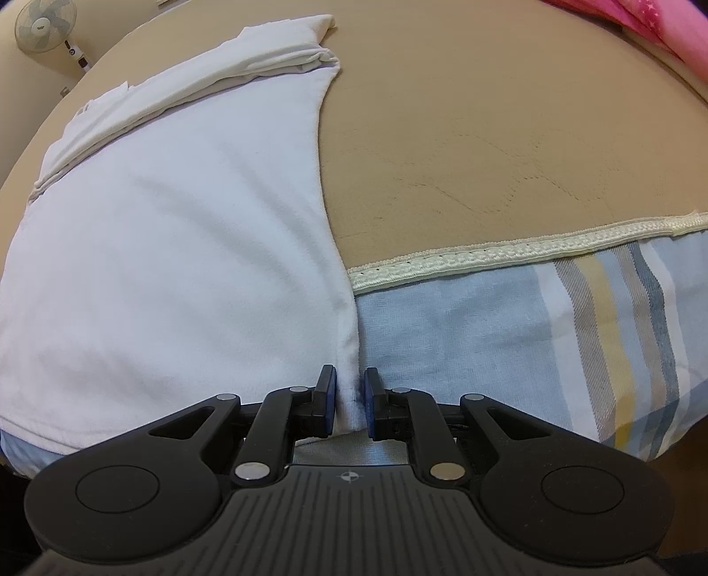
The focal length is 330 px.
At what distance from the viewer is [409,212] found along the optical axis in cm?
19.2

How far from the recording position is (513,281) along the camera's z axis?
16.5 cm

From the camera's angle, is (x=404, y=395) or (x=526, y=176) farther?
(x=526, y=176)

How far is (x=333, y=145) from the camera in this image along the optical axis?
226 mm

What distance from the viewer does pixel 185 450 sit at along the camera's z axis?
0.197 feet

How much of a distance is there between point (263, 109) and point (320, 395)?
259 mm

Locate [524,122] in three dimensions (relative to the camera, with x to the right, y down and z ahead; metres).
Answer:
(0.141, -0.143, 0.219)

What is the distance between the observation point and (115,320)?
0.614ft

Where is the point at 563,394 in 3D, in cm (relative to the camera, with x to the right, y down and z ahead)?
(10.5, 4.9, 13.7)

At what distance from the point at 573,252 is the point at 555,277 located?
24 millimetres

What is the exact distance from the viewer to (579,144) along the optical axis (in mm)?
204

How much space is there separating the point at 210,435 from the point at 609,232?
0.237m

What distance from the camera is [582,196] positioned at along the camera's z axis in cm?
18.3

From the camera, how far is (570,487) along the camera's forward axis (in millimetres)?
46

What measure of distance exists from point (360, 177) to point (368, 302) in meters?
0.089

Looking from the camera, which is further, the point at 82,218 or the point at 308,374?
the point at 82,218

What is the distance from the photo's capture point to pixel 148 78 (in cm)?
39.5

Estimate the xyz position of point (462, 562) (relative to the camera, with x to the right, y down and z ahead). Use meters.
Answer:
(0.016, 0.039, 0.035)

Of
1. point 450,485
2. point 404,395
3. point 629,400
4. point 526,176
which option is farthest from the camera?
point 526,176

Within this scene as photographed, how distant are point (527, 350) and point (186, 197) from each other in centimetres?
24.5

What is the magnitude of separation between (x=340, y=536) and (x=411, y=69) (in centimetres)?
34.9

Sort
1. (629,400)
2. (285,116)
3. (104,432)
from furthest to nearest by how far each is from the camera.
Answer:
1. (285,116)
2. (104,432)
3. (629,400)

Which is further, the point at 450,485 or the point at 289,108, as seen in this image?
the point at 289,108
